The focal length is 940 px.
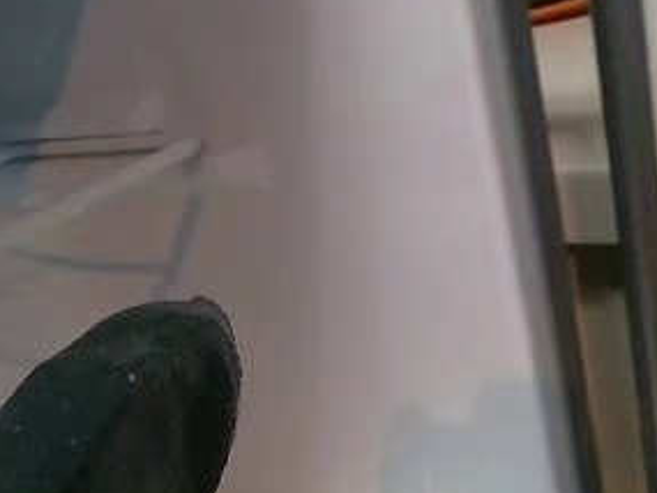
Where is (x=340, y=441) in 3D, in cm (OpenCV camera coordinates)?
(0.5, 7.2, 35.0)

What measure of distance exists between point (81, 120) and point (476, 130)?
0.521ft

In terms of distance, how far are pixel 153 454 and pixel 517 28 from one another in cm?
19.9

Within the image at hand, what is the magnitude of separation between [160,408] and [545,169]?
0.20 m

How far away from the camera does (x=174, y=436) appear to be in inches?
3.28

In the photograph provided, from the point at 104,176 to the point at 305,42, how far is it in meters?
0.09

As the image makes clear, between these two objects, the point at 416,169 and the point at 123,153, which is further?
the point at 123,153

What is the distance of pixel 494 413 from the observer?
305mm

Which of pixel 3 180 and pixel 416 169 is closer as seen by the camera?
pixel 416 169

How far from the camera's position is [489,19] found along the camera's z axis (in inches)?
9.84

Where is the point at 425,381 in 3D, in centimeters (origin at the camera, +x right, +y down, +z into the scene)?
(3.3, 4.5, 31.6)

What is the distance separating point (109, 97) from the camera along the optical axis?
34.1 centimetres

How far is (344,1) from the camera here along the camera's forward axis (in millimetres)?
270

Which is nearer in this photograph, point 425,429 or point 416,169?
point 416,169

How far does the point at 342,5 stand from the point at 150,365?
206 mm

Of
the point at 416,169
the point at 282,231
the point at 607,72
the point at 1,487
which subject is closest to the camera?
the point at 1,487

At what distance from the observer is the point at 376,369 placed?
1.068 ft

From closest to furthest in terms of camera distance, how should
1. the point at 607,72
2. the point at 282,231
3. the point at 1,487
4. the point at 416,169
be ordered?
the point at 1,487 < the point at 607,72 < the point at 416,169 < the point at 282,231

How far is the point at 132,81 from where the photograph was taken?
1.090ft

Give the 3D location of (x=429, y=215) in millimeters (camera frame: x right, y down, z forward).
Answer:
(31, -10, 285)

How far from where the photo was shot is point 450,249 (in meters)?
0.29

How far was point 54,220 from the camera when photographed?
1.017 ft

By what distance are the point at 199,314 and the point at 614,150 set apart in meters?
0.18
